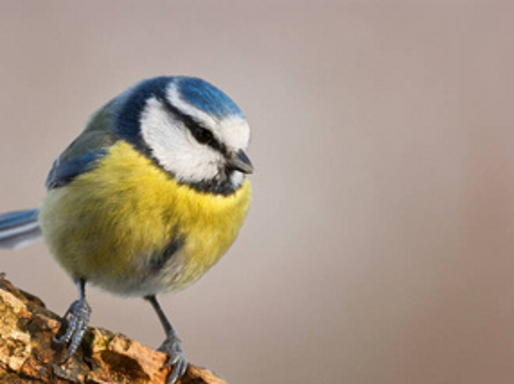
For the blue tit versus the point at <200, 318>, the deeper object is the point at <200, 318>.
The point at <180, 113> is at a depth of 33.0 centimeters.
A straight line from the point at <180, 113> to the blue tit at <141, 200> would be 2.6 centimeters long.
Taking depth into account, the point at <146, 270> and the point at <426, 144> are 17.8 centimeters apart.
